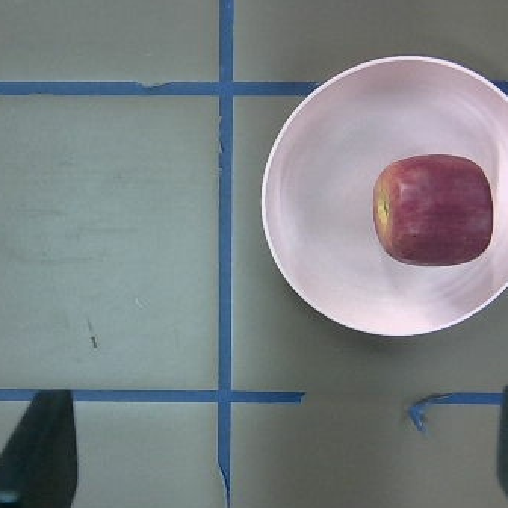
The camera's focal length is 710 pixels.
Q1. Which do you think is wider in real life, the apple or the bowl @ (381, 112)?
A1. the bowl

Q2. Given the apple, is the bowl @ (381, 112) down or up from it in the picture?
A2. up

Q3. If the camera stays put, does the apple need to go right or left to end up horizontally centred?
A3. left

